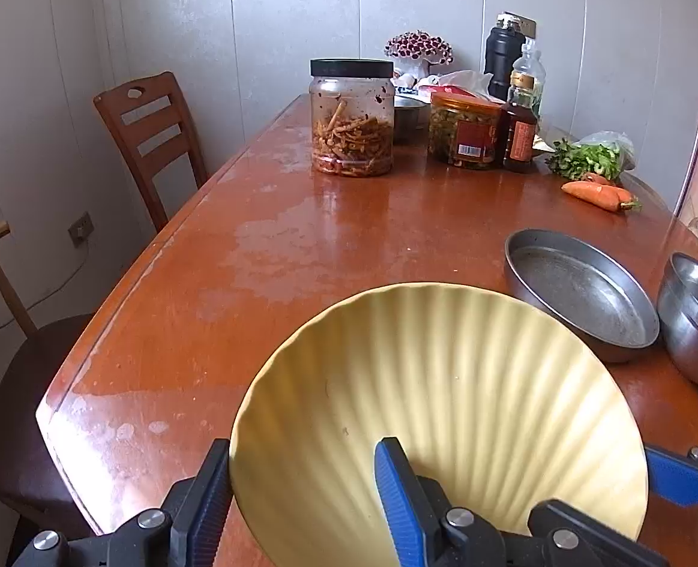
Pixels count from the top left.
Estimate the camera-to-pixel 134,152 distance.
33.2 in.

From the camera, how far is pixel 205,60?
40.2 in.

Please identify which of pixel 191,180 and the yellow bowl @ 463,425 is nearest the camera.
The yellow bowl @ 463,425.

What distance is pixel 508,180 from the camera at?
18.1 in.

